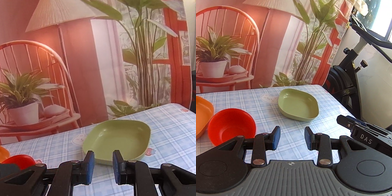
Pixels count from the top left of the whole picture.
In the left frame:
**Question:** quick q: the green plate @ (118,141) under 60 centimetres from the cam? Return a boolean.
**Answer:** true

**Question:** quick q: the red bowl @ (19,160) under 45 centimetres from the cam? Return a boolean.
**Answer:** true

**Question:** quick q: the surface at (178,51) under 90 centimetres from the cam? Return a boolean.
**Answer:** true

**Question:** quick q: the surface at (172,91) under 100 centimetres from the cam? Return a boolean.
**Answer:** true

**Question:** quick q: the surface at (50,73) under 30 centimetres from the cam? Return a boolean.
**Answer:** false

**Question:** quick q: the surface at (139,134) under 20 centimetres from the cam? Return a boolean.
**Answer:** false

